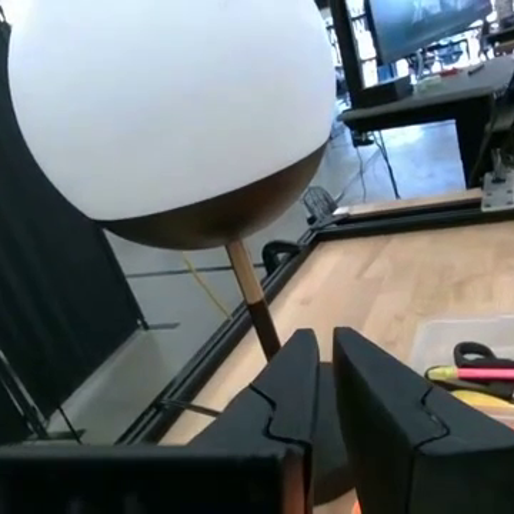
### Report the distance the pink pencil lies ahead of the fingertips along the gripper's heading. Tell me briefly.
25.5 centimetres along the approach axis.

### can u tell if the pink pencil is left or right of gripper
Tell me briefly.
Going by the photo, right.

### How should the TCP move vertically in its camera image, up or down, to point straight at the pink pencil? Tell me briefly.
Down from the camera's view.

